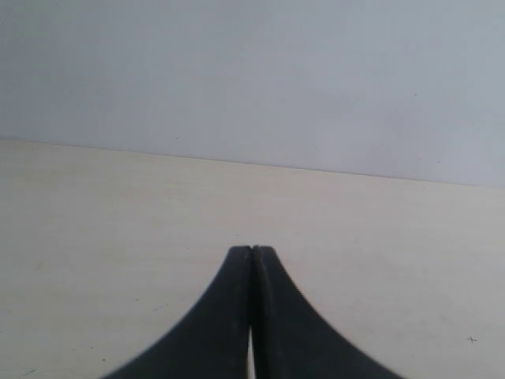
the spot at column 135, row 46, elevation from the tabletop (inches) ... 7
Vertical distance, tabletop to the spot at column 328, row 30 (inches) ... 10
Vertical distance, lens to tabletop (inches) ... 11
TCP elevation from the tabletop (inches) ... 8
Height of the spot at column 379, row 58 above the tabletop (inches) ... 9
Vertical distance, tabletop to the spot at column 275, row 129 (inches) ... 3
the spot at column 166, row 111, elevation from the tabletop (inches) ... 3
